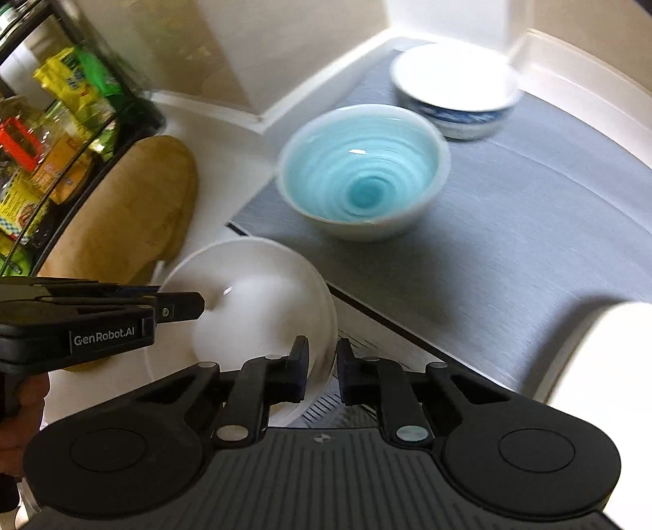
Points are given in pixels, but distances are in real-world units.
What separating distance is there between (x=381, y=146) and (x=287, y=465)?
239 mm

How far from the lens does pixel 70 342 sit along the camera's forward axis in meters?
0.086

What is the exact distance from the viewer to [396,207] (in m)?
0.232

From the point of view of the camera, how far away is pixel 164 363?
16.0 centimetres

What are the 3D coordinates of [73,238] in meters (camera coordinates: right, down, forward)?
(-0.374, -0.058, 0.338)

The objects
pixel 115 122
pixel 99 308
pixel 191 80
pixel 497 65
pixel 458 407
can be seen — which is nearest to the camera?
pixel 458 407

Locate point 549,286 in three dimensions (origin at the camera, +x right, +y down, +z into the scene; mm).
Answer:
(160, 7, 178)

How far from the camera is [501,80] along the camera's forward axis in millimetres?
205

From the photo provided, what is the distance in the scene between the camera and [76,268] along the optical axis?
304mm

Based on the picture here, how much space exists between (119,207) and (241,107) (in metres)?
0.214

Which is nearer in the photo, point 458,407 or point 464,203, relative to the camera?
point 458,407

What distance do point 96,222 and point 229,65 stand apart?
28.9 centimetres

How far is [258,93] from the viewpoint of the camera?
0.236m

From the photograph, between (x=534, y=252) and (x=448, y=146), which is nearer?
(x=534, y=252)

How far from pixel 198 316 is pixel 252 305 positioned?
35 mm

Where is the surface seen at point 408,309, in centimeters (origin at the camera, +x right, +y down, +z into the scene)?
(5.5, 2.1, 20.1)

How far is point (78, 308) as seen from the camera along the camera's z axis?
0.350 feet

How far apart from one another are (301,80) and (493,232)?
22.6cm

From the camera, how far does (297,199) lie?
223 mm

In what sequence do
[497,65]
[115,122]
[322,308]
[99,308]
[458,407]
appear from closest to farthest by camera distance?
[458,407] < [99,308] < [322,308] < [497,65] < [115,122]

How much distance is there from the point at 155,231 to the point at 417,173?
25.7 cm

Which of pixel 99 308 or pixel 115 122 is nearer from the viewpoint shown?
pixel 99 308

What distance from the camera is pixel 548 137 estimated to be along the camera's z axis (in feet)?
0.729
